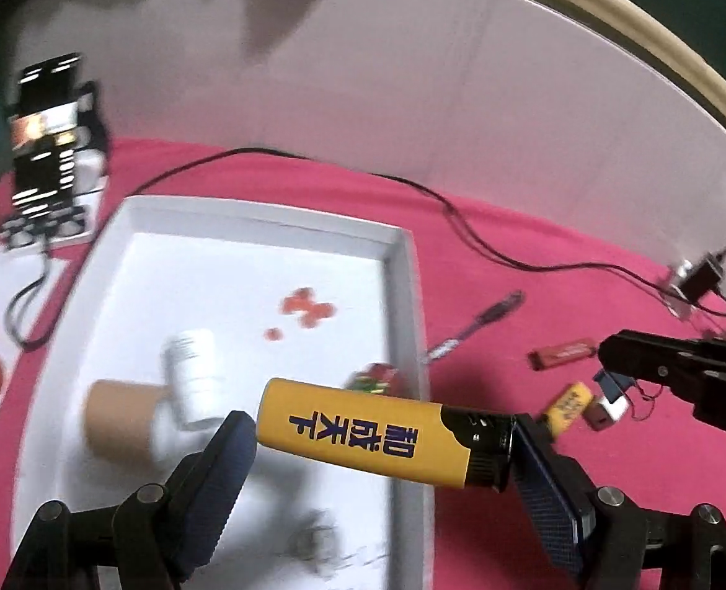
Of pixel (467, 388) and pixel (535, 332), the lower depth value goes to pixel (467, 388).
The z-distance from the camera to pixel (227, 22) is 29.0cm.
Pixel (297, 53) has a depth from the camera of 32.0cm.
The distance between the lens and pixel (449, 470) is 9.6cm.
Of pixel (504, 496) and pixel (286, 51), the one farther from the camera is pixel (286, 51).
